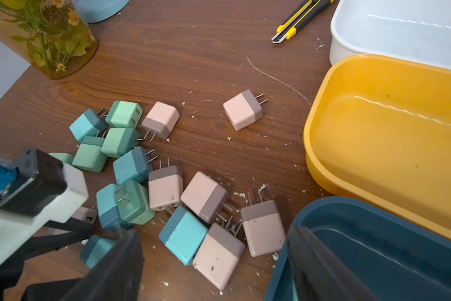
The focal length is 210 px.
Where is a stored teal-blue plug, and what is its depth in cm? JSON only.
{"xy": [132, 166], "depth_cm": 31.5}
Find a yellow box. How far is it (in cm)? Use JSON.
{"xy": [403, 134], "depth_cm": 27.3}
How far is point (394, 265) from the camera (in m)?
0.211
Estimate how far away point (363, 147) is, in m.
0.278
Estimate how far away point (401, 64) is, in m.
0.246
